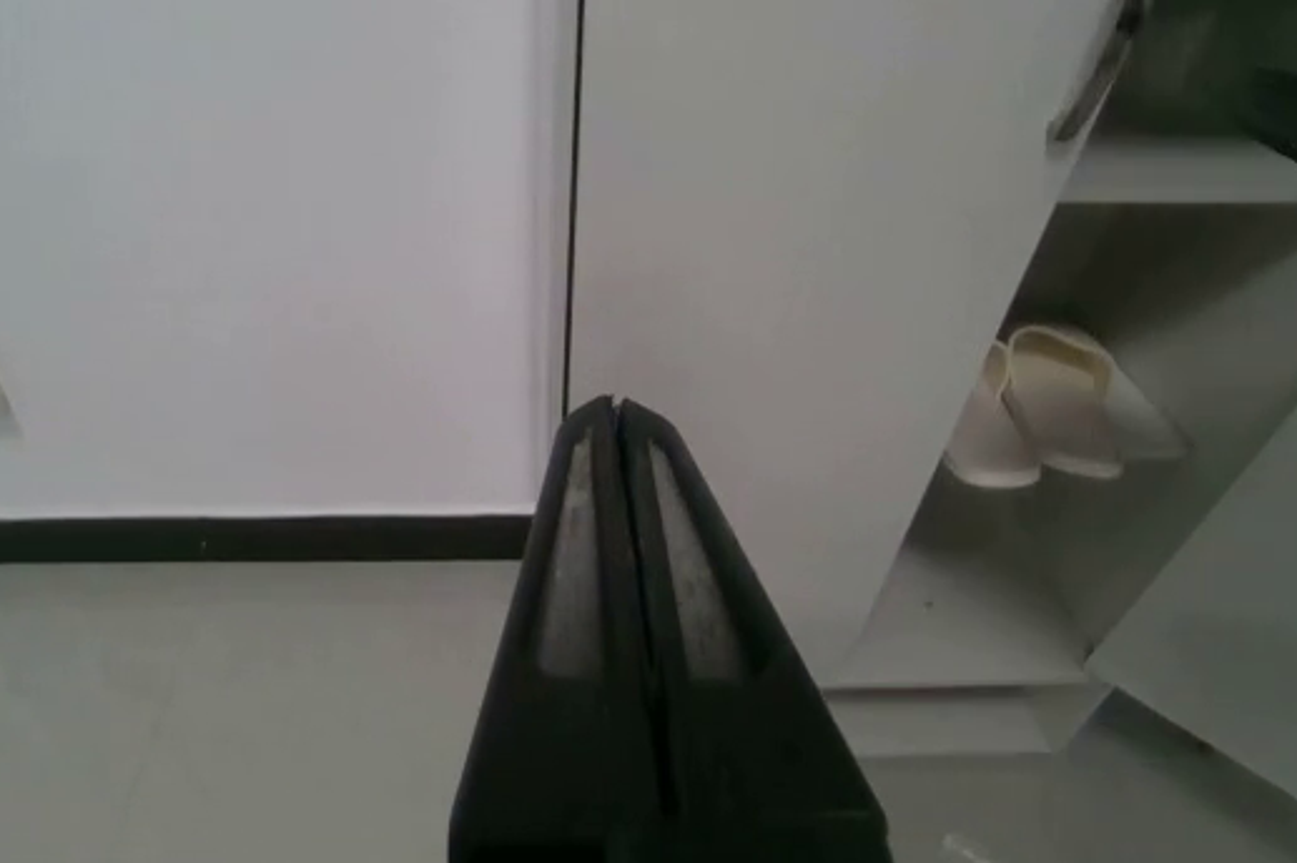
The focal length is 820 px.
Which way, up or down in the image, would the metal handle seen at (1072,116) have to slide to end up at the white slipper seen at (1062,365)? Down.
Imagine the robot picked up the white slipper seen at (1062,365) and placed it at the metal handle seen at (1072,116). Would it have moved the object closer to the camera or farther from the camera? Closer.
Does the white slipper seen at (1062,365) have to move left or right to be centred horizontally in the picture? Left.
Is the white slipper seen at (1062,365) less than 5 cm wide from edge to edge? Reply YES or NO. NO.
